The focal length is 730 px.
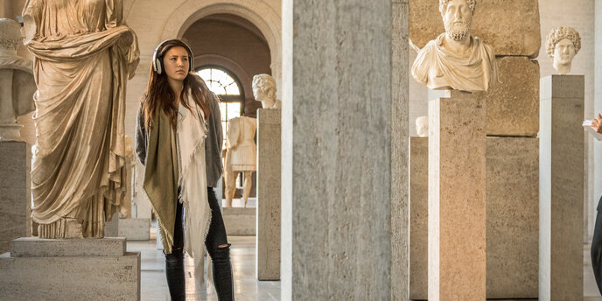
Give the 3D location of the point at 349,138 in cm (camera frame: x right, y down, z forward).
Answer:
(16, -4, 235)

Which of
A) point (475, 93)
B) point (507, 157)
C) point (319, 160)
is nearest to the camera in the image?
point (319, 160)

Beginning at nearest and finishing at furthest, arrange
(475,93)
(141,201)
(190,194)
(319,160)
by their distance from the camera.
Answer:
(319,160)
(190,194)
(475,93)
(141,201)

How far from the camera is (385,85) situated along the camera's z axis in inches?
93.3

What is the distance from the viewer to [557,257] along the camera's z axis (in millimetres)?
6195

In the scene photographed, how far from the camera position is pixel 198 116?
15.3 feet

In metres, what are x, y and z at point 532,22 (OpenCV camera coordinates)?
(2.42, -1.34, 7.57)

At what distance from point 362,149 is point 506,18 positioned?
5.65 m

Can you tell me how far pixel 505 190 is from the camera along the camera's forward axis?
694cm

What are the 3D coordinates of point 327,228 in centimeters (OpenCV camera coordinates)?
(9, 25, 234)

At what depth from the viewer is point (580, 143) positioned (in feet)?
20.5

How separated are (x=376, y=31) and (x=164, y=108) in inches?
98.2

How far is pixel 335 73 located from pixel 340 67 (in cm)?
3

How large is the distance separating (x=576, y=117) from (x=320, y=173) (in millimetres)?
4536

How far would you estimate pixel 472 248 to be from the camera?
5630 mm

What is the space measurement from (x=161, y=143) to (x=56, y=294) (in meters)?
1.13

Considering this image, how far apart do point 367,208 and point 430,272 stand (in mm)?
3651

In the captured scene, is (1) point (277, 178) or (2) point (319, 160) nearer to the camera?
(2) point (319, 160)

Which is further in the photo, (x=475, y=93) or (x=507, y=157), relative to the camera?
(x=507, y=157)

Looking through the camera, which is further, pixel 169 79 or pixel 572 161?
pixel 572 161

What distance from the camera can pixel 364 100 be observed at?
7.73 ft

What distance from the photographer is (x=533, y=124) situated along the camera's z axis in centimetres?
731

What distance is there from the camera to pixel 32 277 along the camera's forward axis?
4.54 m
